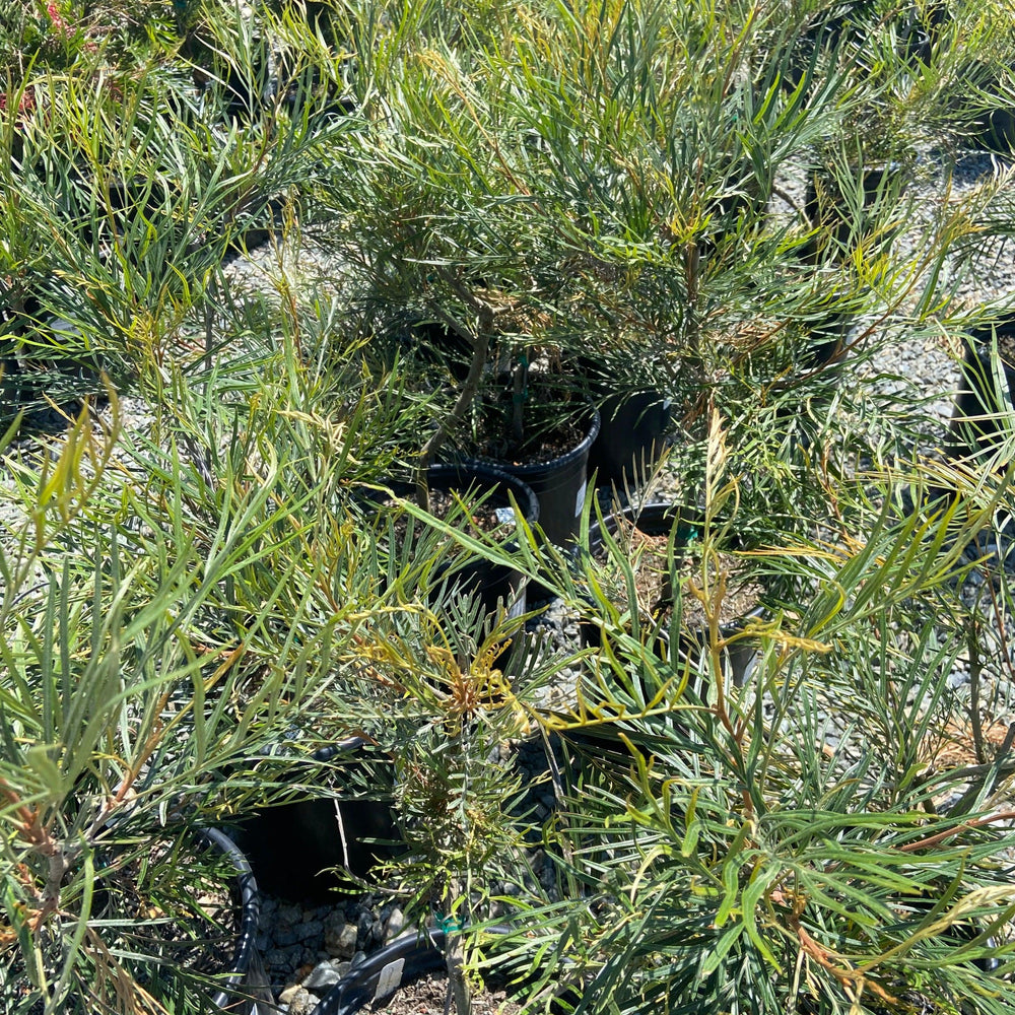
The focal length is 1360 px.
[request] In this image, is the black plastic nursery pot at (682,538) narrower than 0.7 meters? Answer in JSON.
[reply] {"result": true}
